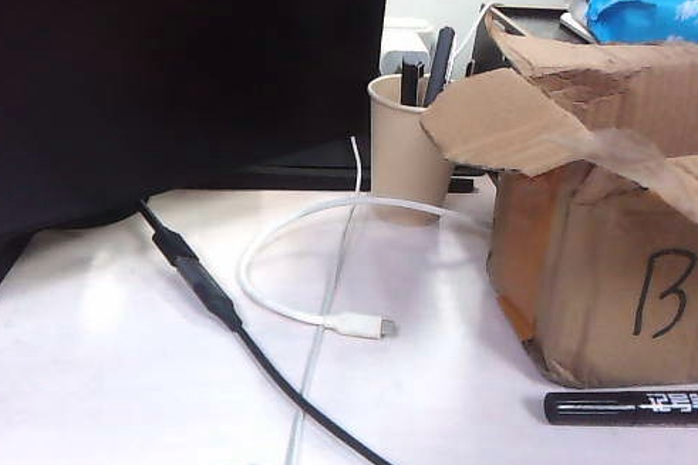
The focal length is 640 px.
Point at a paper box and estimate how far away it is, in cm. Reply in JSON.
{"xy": [620, 145], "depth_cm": 25.6}
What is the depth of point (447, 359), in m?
0.343
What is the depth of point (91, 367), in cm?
32.7
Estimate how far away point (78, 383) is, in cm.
31.8
